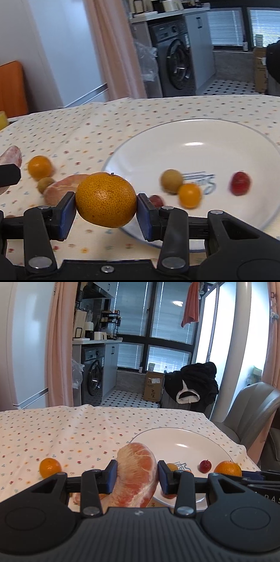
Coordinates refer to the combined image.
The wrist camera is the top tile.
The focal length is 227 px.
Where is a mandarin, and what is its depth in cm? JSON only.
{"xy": [106, 200], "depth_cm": 12.6}
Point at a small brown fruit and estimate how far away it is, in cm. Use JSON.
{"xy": [45, 185], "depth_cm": 29.6}
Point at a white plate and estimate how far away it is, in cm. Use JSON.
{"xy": [262, 152], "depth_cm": 21.8}
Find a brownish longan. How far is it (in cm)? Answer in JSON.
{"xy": [171, 181], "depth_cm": 23.3}
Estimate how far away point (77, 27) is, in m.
1.046
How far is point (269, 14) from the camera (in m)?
1.687
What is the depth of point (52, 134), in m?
0.478
